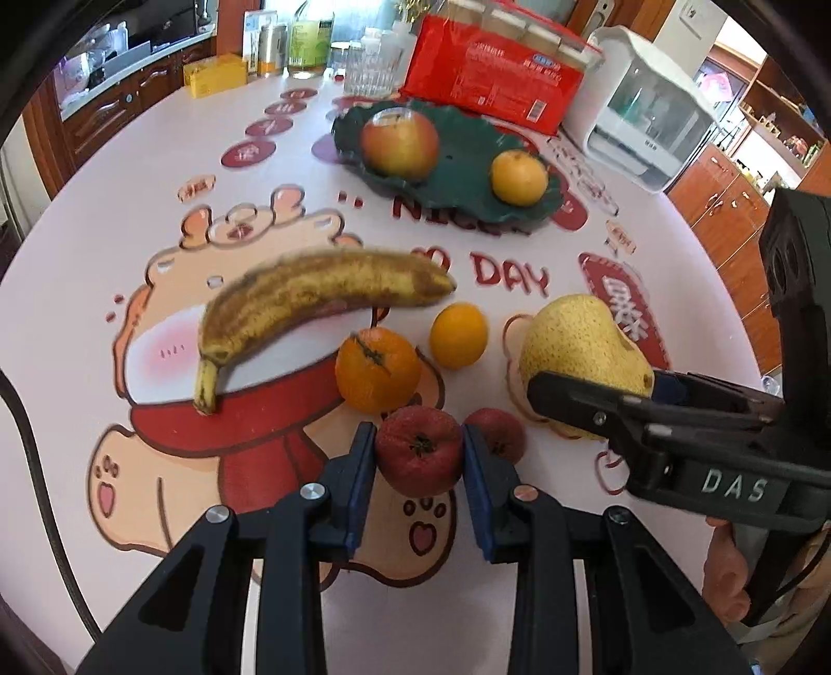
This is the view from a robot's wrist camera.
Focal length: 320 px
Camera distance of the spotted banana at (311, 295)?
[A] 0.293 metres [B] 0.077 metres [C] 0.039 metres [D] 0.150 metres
[D] 0.150 metres

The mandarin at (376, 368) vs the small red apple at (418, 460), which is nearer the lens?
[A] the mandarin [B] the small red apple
[B] the small red apple

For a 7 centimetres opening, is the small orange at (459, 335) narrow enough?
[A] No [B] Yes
[B] Yes

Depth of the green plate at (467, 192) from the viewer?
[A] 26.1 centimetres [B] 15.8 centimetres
[A] 26.1 centimetres

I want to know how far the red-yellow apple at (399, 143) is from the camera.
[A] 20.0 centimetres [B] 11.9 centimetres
[A] 20.0 centimetres

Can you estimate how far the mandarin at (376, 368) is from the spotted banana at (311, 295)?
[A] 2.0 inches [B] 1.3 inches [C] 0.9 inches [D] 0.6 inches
[A] 2.0 inches

